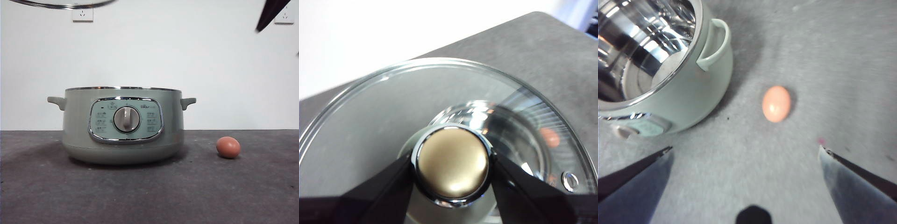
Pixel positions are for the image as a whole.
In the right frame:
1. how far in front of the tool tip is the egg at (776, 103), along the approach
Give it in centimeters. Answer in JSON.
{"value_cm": 18.5}
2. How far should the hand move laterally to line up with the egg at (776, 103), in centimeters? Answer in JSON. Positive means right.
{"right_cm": 3.8}
